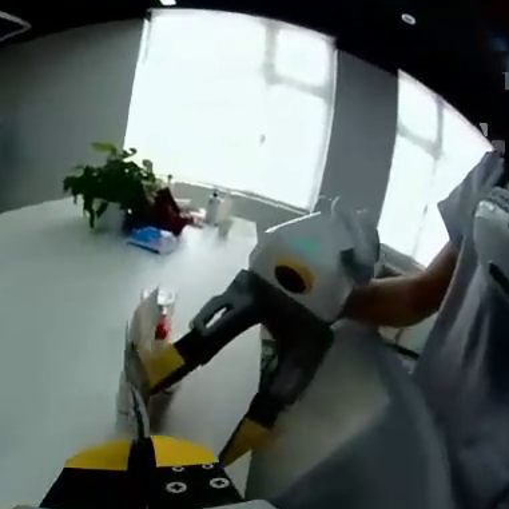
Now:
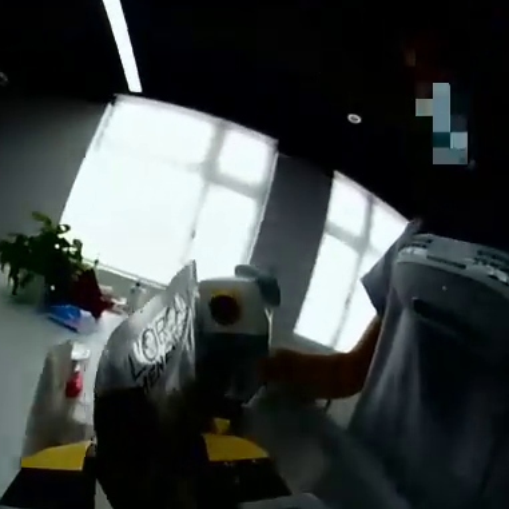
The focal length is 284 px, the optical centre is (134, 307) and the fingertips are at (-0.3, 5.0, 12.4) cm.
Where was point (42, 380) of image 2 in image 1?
[130, 333]
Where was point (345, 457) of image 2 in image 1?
[405, 402]
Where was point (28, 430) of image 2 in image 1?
[123, 376]
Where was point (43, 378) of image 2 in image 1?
[131, 331]
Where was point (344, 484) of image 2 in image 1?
[397, 432]
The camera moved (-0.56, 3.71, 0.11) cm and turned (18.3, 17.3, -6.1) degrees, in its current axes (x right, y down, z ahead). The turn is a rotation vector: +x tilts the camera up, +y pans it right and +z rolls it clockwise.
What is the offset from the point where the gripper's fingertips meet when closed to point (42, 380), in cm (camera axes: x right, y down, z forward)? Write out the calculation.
Match in image 1: (130, 333)
Lens distortion: too large to triangulate
Depth ≈ 22.9 cm
Right of the camera ≈ -7.9 cm
Down from the camera ≈ 6.3 cm
From the fingertips = (right, down, depth) - fingertips = (-7.9, 6.3, 22.9) - (-0.3, 5.0, 12.4) = (-7.6, 1.3, 10.5) cm
Between the fingers? no
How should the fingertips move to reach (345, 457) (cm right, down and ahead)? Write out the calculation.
Match in image 1: (405, 402)
Lens distortion: too large to triangulate
Depth ≈ 19.4 cm
Right of the camera ≈ 21.2 cm
Down from the camera ≈ 15.1 cm
From the fingertips = (right, down, depth) - fingertips = (21.2, 15.1, 19.4) - (-0.3, 5.0, 12.4) = (21.5, 10.1, 7.0) cm
Between the fingers? no
